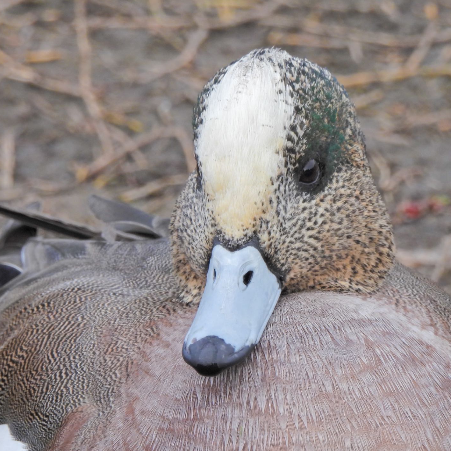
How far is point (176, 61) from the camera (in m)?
4.117
